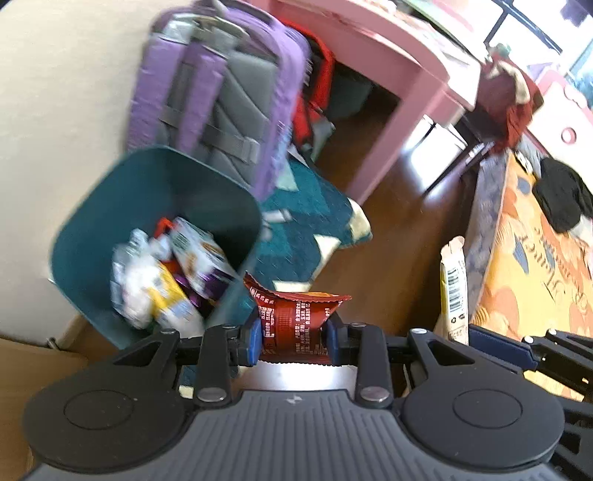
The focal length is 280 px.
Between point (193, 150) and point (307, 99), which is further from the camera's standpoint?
point (307, 99)

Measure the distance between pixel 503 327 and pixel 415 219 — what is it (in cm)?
70.4

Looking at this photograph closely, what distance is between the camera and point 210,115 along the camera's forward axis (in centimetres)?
41.1

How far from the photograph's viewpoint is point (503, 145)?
105.0cm

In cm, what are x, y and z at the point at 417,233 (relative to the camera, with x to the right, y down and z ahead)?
(57.0, -5.9, 118.7)

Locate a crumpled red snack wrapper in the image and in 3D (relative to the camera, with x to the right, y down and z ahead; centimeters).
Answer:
[297, 318], at (0.2, 3.3, 12.2)

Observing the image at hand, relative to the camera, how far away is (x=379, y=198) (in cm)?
121.7

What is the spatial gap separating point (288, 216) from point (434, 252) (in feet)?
2.800

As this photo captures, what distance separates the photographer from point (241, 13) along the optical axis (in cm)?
29.9

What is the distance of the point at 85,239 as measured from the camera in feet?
0.972

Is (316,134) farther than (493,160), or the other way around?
(493,160)

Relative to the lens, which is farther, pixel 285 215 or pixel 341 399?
pixel 285 215

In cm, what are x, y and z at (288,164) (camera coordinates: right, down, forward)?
(-1.2, -21.3, 70.1)

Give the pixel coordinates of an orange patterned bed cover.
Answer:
(537, 278)

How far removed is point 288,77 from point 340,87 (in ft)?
2.013

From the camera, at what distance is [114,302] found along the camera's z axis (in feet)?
1.186

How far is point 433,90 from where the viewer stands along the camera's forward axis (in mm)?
427

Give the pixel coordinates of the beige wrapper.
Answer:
(453, 285)

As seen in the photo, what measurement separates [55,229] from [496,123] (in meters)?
1.816

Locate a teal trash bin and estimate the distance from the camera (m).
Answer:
[93, 229], 0.308 m

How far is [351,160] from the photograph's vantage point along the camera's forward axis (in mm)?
1270
